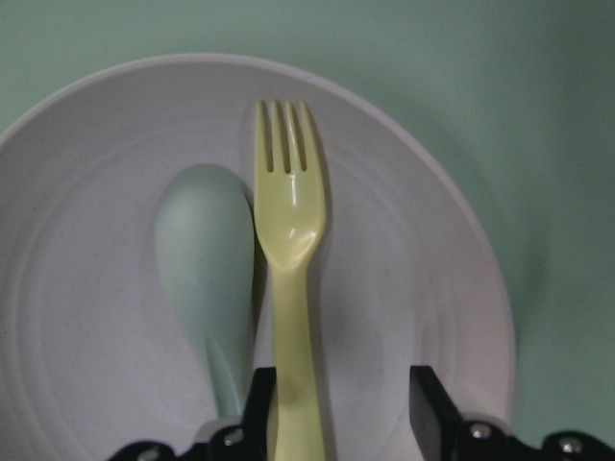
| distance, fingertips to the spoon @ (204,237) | 7 cm. |
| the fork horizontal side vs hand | Left. |
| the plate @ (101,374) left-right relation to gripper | Left. |
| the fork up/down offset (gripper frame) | Up: 7 cm. |
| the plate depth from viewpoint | 17 cm. |
